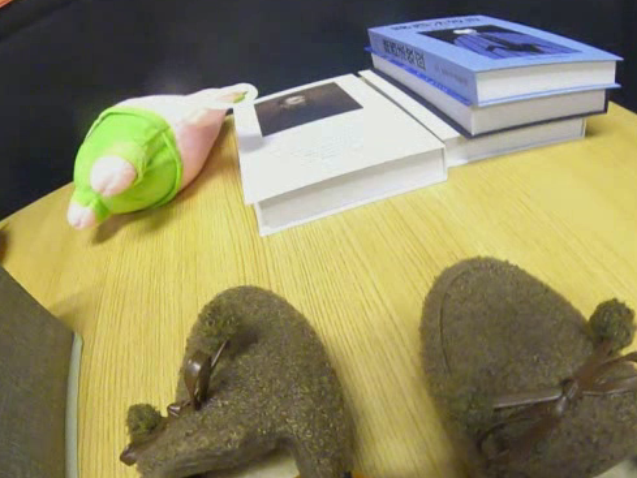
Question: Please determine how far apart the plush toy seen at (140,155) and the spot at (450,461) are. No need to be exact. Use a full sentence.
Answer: From the plush toy seen at (140,155) to the spot at (450,461) it is 14 in.

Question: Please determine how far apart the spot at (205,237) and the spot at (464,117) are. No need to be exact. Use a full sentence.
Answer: From the spot at (205,237) to the spot at (464,117) it is 10 in.

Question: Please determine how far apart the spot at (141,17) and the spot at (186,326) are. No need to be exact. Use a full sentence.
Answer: From the spot at (141,17) to the spot at (186,326) it is 23 in.

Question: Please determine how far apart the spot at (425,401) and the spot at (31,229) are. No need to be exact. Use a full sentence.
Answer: From the spot at (425,401) to the spot at (31,229) it is 23 in.

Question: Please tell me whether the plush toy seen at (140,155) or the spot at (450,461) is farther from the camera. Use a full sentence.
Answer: Comparing the plush toy seen at (140,155) with the spot at (450,461), the object at greater depth is the plush toy seen at (140,155).

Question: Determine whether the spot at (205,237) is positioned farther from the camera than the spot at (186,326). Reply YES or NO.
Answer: YES

